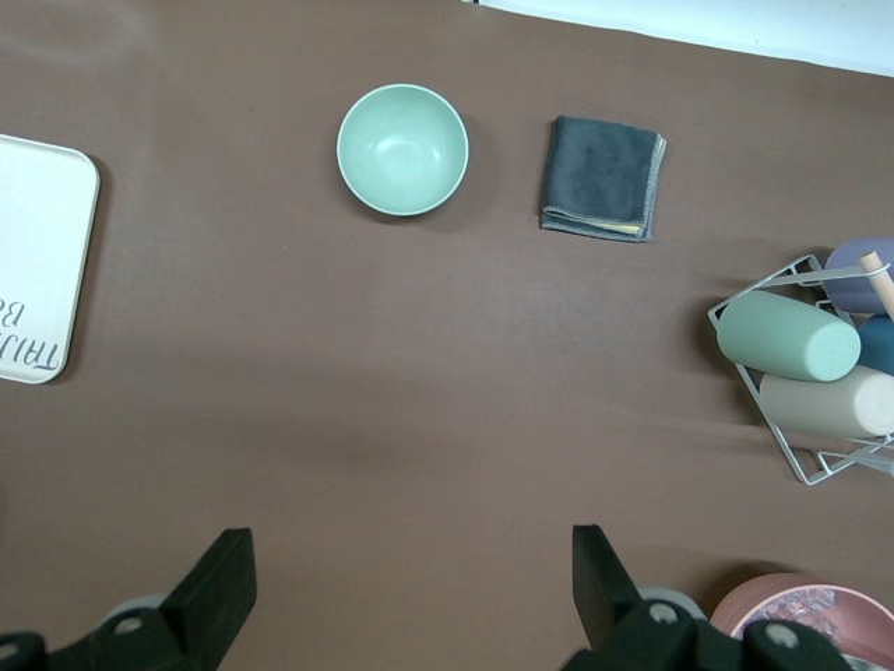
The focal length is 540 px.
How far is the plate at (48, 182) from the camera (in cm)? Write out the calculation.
True size ≈ 26.3 cm
Edge pixels: (49, 144), (49, 379)
Size in the image = 379 − 144 = 235 px
Depth = focal length × true size ÷ size in the image = 540 × 26.3 ÷ 235 = 60.4 cm
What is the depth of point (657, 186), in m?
0.606
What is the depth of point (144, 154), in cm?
60.5
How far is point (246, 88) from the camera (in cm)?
60.4
